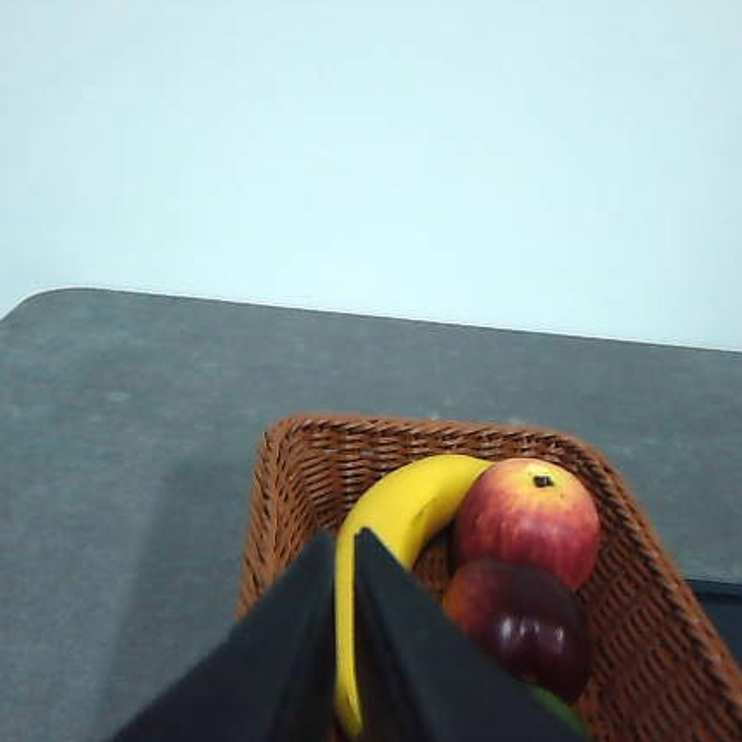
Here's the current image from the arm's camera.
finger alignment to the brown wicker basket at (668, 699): right 129 millimeters, down 166 millimeters
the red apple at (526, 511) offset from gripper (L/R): right 83 millimeters
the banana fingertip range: 276 millimeters
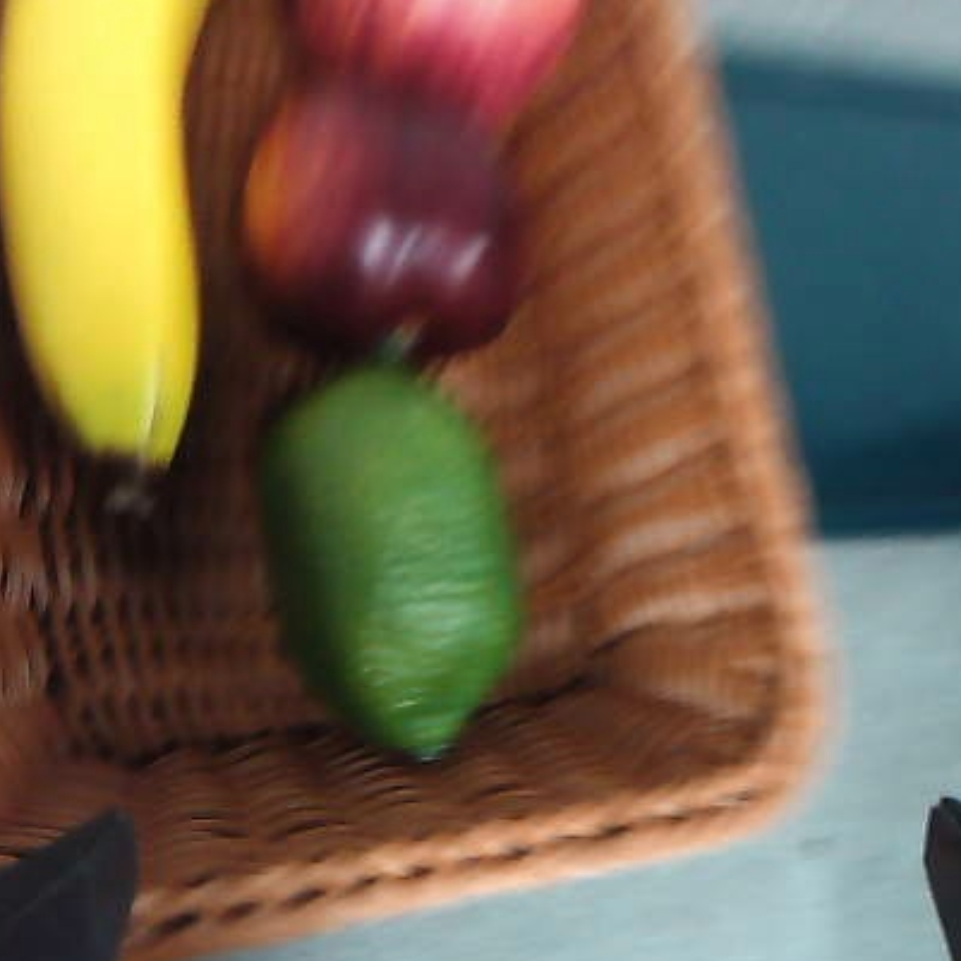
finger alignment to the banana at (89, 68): left 96 millimeters, up 90 millimeters
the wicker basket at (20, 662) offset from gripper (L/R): left 111 millimeters
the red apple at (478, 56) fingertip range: 196 millimeters
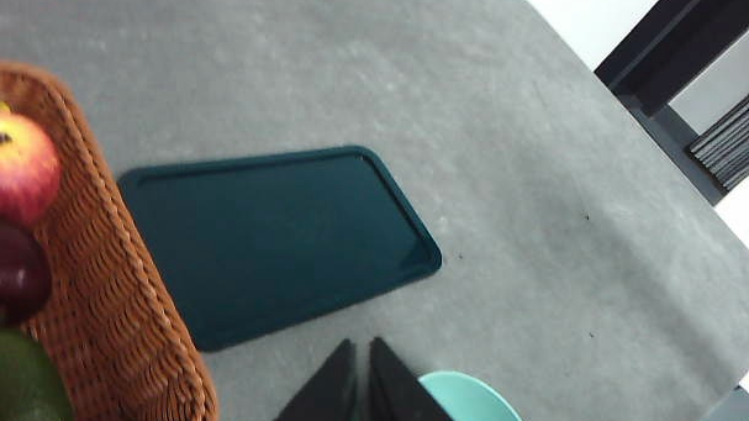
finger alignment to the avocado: left 164 millimeters, down 104 millimeters
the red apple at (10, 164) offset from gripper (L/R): left 201 millimeters
